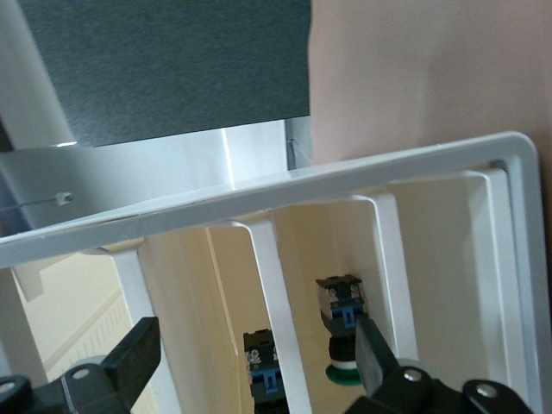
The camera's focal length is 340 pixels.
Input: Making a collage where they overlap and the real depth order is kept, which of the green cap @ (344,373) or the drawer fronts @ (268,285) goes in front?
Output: the drawer fronts
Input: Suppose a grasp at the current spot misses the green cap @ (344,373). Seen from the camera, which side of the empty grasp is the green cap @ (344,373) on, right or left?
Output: right
